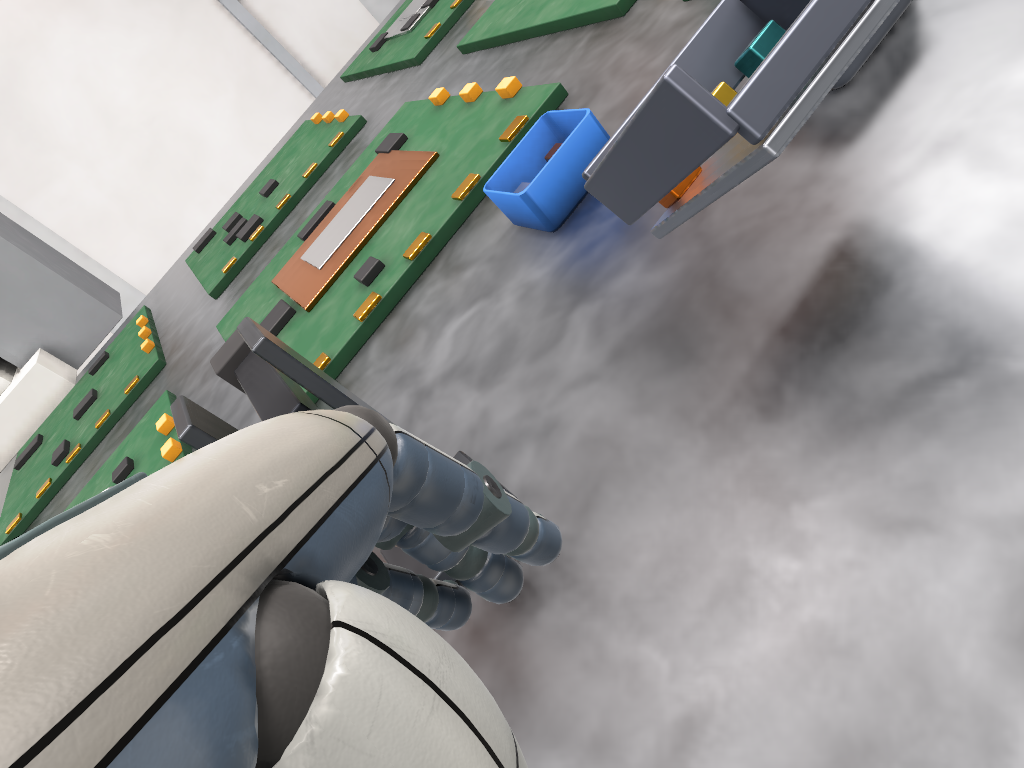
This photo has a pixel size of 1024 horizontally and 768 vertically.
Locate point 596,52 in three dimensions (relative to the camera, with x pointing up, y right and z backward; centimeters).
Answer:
(37.7, 9.6, -81.3)

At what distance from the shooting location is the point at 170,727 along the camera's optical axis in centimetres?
6.0

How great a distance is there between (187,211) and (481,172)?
8.264 ft

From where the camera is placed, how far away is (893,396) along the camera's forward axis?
0.332m

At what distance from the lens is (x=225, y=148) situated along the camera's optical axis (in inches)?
114.14

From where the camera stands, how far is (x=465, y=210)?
2.537 ft

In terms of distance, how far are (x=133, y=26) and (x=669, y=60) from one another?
269.1 cm

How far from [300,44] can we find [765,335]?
3033 millimetres

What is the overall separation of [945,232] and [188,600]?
402 millimetres

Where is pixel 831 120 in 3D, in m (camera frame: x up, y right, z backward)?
(0.175, 0.212, -0.476)

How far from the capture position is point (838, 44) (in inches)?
10.86

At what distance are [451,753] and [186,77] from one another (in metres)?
3.206

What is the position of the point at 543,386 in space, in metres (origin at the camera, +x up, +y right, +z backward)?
(-0.002, 0.023, -0.513)

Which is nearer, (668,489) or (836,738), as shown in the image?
(836,738)

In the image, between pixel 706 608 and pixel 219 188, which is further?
pixel 219 188

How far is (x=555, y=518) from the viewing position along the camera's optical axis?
1.407ft

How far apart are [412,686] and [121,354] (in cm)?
165.3

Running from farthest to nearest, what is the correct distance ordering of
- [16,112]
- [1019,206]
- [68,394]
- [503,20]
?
[16,112], [68,394], [503,20], [1019,206]

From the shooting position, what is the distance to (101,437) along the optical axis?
1263 millimetres

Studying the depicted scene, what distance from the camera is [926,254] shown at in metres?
0.366

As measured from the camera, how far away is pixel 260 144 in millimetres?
2957

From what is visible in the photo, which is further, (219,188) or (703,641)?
(219,188)

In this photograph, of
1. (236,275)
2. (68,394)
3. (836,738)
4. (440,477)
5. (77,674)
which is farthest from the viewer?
(68,394)
